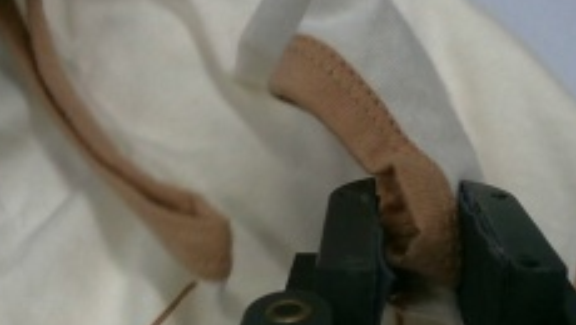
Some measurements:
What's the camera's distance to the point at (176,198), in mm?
119 millimeters
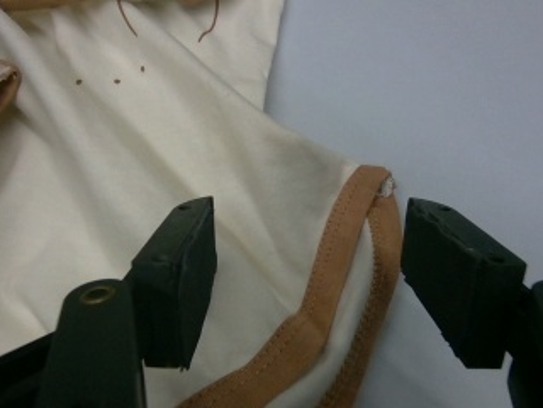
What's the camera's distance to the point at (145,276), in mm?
68 millimeters
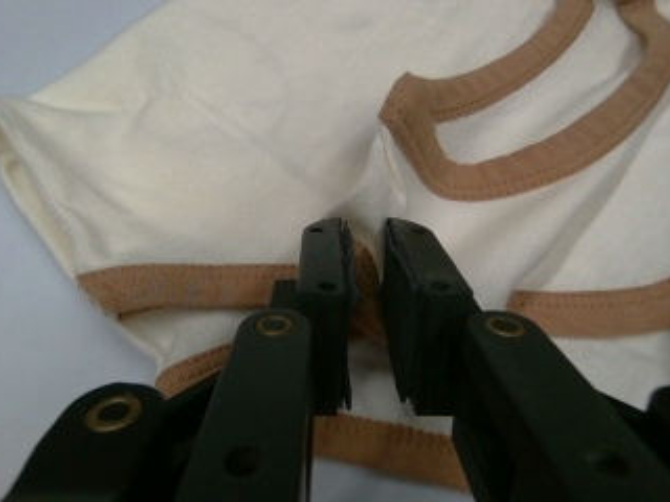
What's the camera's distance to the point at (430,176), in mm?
123 millimeters
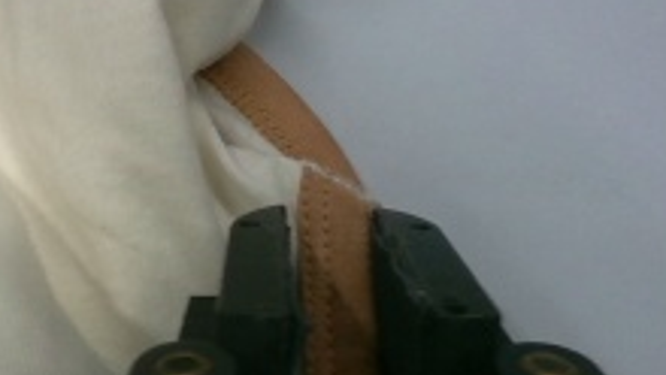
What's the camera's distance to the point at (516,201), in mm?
127 millimeters
